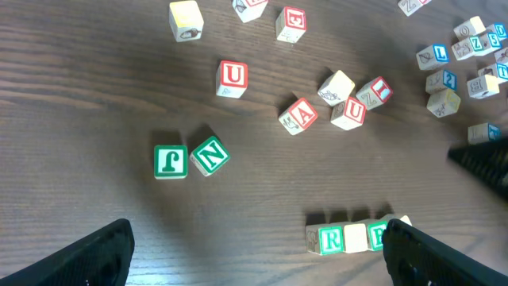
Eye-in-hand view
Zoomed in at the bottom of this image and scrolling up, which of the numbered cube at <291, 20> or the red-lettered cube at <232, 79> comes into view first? The red-lettered cube
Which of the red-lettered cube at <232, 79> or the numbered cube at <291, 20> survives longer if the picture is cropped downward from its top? The red-lettered cube
